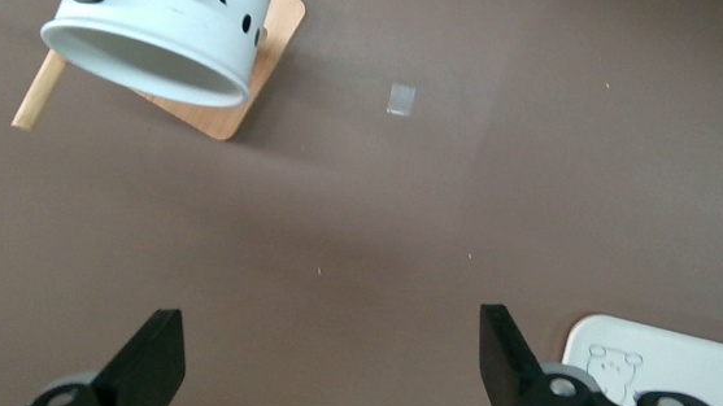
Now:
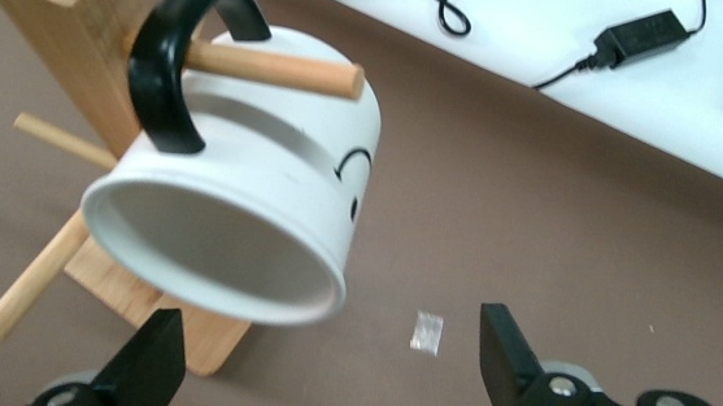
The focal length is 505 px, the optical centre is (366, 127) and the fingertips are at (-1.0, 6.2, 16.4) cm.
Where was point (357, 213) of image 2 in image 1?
[252, 26]
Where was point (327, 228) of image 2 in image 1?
[217, 47]
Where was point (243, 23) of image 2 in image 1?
out of view
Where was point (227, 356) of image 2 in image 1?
[239, 124]
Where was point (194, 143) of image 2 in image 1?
out of view
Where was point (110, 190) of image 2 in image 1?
[53, 31]
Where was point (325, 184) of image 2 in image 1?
[209, 11]
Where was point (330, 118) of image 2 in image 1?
out of view
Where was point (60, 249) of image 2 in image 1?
[51, 69]
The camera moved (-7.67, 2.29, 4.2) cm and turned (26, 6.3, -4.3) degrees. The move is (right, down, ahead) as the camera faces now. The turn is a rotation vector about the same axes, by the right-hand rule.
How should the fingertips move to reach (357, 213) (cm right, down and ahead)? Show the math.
Match in image 1: (252, 26)
Lens distortion: small
Without the rotation = (252, 26) rotated by (-26, -6.3, 4.3) degrees = (189, 249)
Disparity in x = 189 - 357 = -168 px
Pixels from centre = 189 - 366 = -177 px
Depth = (focal length · move right - pixels from centre · move ahead) / disparity = (505 · (-7.67) - (-177) · 4.2) / (-168) = (-3873.35 - (-743.4)) / (-168) = -3129.95 / (-168) = 18.6 cm
Right of the camera = (x - centre x) · depth / focal length = (357 - 366) · 18.6 / 505 = -0.3 cm
Down from the camera = (y - centre y) · depth / focal length = (213 - 127) · 18.6 / 505 = 3.2 cm
Offset = (right, down, depth) - fingertips = (-0.3, 3.2, 18.6) - (-1.0, 6.2, 16.4) = (0.7, -3.0, 2.2) cm
If I closed now, would that point be between the fingertips? no
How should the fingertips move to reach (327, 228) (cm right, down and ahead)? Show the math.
Match in image 1: (217, 47)
Lens distortion: small
Without the rotation = (217, 47) rotated by (-26, -6.3, 4.3) degrees = (146, 269)
Disparity in x = 146 - 327 = -181 px
Pixels from centre = 146 - 366 = -220 px
Depth = (focal length · move right - pixels from centre · move ahead) / disparity = (505 · (-7.67) - (-220) · 4.2) / (-181) = (-3873.35 - (-924)) / (-181) = -2949.35 / (-181) = 16.3 cm
Right of the camera = (x - centre x) · depth / focal length = (327 - 366) · 16.3 / 505 = -1.3 cm
Down from the camera = (y - centre y) · depth / focal length = (228 - 127) · 16.3 / 505 = 3.3 cm
Offset = (right, down, depth) - fingertips = (-1.3, 3.3, 16.3) - (-1.0, 6.2, 16.4) = (-0.3, -2.9, -0.1) cm
If I closed now, would that point be between the fingertips? no
